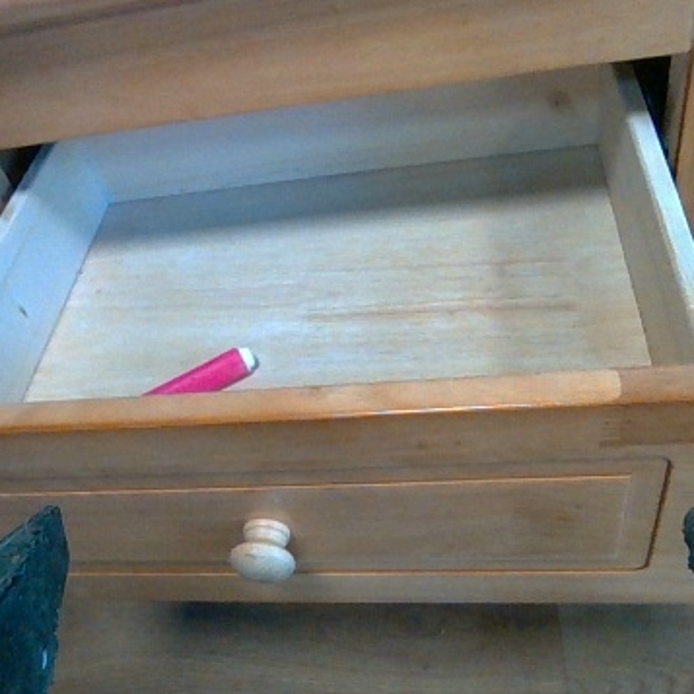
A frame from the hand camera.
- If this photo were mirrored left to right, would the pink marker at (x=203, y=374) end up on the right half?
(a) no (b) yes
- b
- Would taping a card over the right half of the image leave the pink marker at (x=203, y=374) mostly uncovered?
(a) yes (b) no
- a
